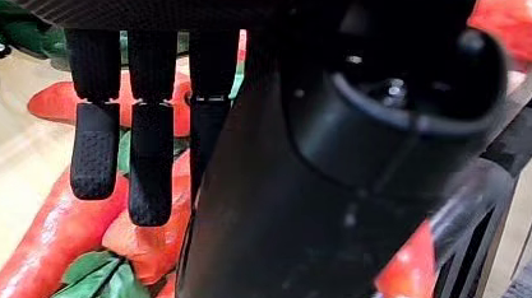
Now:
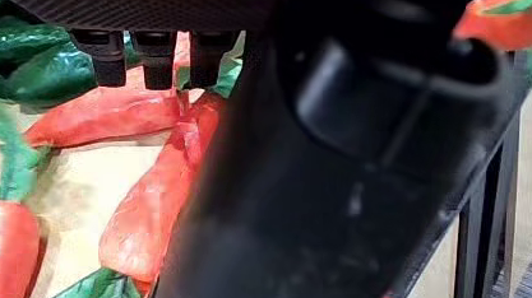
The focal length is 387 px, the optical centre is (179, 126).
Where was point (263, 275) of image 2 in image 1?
on the gripper
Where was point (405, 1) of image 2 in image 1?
on the gripper
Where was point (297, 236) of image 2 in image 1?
on the gripper
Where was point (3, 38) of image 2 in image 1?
out of view
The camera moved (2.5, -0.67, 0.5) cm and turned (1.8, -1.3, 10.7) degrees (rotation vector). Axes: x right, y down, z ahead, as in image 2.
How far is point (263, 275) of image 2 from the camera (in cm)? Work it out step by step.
In image 1: it moves with the camera, so can't triangulate
Estimated depth: about 6.9 cm
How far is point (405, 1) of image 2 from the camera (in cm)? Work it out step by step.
In image 1: it moves with the camera, so can't triangulate
Estimated depth: about 5.1 cm
